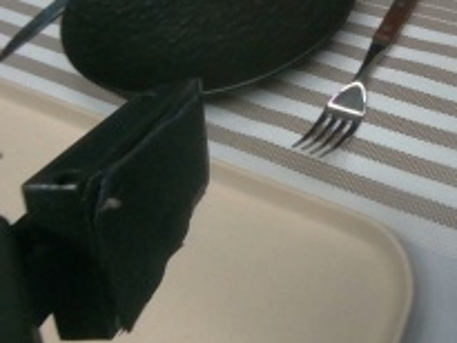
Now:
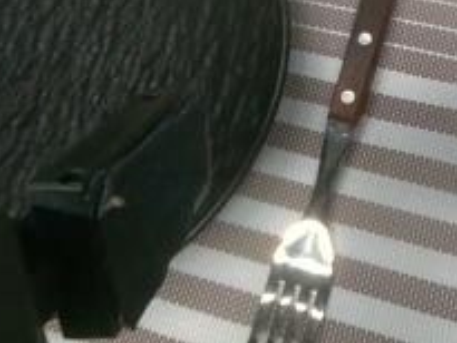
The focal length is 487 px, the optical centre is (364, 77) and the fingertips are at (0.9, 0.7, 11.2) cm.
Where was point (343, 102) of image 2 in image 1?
[384, 31]
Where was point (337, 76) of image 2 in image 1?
[380, 24]
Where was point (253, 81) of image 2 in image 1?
[333, 8]
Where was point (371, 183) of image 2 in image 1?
[394, 74]
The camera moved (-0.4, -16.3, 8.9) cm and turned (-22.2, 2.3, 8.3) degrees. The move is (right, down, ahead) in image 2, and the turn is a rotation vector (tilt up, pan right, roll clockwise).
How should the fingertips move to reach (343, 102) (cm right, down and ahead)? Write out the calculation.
Match in image 1: (384, 31)
Lens distortion: small
Corrected for the turn = (384, 31) rotated by (22.2, -2.3, -8.3) degrees = (343, -178)
Disparity in y = -178 - 102 = -280 px
Pixels from centre = -178 - 77 = -255 px
Depth = (focal length · move down - pixels from centre · move ahead) / disparity = (487 · (-16.3) - (-255) · 8.9) / (-280) = (-7938.1 - (-2269.5)) / (-280) = -5668.6 / (-280) = 20.2 cm
Right of the camera = (x - centre x) · depth / focal length = (343 - 364) · 20.2 / 487 = -0.9 cm
Down from the camera = (y - centre y) · depth / focal length = (102 - 77) · 20.2 / 487 = 1.0 cm
From the fingertips = (right, down, depth) - fingertips = (-0.9, 1.0, 20.2) - (0.9, 0.7, 11.2) = (-1.8, 0.3, 9.0) cm
If I closed now, would that point be between the fingertips? no
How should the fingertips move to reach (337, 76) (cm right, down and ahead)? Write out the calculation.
Match in image 1: (380, 24)
Lens distortion: small
Corrected for the turn = (380, 24) rotated by (22.2, -2.3, -8.3) degrees = (337, -186)
Disparity in y = -186 - 76 = -262 px
Pixels from centre = -186 - 77 = -263 px
Depth = (focal length · move down - pixels from centre · move ahead) / disparity = (487 · (-16.3) - (-263) · 8.9) / (-262) = (-7938.1 - (-2340.7)) / (-262) = -5597.4 / (-262) = 21.4 cm
Right of the camera = (x - centre x) · depth / focal length = (337 - 364) · 21.4 / 487 = -1.2 cm
Down from the camera = (y - centre y) · depth / focal length = (76 - 77) · 21.4 / 487 = 0.0 cm
From the fingertips = (right, down, depth) - fingertips = (-1.2, 0.0, 21.4) - (0.9, 0.7, 11.2) = (-2.1, -0.7, 10.2) cm
If I closed now, would that point be between the fingertips? no
